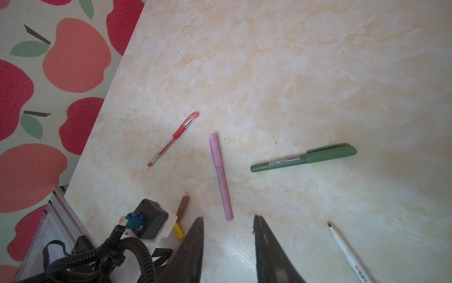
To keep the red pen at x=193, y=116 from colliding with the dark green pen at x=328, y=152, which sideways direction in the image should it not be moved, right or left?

Right.

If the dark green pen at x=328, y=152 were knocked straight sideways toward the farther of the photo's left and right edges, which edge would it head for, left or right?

Left.

